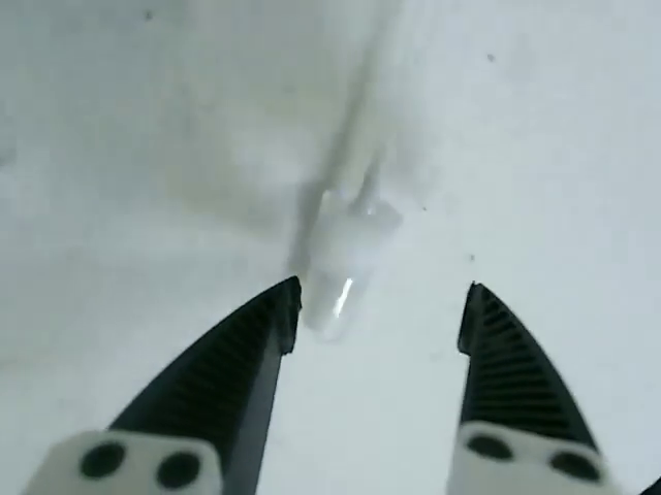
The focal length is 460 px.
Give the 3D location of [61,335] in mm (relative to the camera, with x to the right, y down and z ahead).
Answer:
(-87, 27, 145)

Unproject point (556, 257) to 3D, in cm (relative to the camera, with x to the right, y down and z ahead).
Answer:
(8.6, 0.4, 18.8)

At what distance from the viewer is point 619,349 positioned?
231mm

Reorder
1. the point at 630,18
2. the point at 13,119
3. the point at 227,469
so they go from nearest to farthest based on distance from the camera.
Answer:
the point at 227,469 → the point at 13,119 → the point at 630,18

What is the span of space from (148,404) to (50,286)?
0.07m

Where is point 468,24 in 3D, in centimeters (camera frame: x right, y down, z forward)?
(3.7, -6.4, 13.5)

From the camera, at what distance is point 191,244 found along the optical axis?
0.14 meters

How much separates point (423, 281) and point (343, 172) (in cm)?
5.4

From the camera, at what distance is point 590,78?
6.17 inches

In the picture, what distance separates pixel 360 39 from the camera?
0.420 feet

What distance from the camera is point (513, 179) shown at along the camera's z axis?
0.537 ft

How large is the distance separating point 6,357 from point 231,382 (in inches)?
3.63

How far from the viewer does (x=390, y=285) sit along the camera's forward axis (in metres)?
0.17

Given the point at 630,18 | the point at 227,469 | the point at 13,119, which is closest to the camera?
the point at 227,469

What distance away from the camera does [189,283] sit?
0.490ft

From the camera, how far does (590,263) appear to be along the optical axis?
19.6 cm

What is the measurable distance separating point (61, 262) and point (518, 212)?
15.1 cm

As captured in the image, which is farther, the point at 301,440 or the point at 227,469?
the point at 301,440

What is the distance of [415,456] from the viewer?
0.22m

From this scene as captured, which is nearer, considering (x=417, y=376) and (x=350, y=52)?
(x=350, y=52)

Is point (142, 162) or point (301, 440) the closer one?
point (142, 162)

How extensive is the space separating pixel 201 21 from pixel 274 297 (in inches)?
2.87

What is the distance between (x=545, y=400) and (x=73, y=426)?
0.15m
